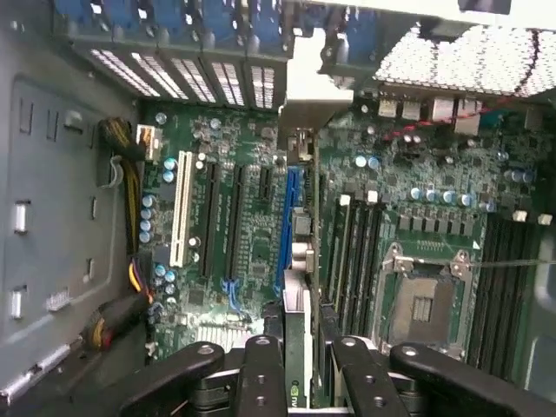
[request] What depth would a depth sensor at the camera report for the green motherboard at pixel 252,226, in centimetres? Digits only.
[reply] 26.8
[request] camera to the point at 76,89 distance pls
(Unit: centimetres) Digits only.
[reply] 17.7
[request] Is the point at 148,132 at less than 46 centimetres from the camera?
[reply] Yes
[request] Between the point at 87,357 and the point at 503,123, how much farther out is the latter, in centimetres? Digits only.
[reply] 7.8
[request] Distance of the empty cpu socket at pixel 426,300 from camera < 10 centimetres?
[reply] No
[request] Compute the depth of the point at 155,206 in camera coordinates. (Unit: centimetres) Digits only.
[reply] 26.4
